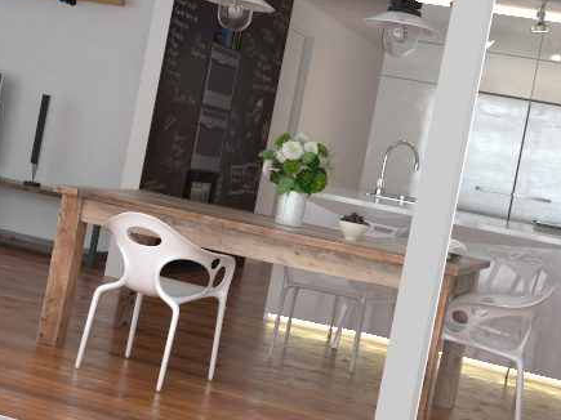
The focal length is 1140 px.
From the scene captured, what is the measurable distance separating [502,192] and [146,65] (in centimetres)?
285

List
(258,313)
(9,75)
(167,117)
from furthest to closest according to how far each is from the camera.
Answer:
1. (9,75)
2. (167,117)
3. (258,313)

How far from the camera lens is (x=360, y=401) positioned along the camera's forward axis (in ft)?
17.5

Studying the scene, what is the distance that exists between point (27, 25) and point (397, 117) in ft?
9.74

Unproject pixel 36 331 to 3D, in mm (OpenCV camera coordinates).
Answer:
(-1174, 586, 5590)

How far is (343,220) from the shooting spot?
17.1 ft

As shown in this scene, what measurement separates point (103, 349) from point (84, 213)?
665 millimetres

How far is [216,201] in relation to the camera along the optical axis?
940cm

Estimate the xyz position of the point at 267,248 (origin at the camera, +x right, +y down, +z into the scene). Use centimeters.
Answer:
(-6, 17, 502)

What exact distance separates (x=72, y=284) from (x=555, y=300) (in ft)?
9.60

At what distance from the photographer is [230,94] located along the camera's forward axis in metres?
9.22

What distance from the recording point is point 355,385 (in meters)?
5.69

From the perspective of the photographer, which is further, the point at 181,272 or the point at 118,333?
the point at 181,272

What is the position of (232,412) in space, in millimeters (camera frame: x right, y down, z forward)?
(-191, 817, 4648)

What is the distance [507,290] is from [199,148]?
298 cm

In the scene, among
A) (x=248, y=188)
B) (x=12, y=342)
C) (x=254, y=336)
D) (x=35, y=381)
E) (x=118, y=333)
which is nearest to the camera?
(x=35, y=381)

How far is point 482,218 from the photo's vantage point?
7.23 meters

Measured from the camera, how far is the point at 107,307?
6.71 meters

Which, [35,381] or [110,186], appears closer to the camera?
[35,381]

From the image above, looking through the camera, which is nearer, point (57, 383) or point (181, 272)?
point (57, 383)

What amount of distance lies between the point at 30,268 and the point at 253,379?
9.27ft

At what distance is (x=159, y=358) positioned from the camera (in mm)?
5476

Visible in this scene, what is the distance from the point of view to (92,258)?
27.2 ft
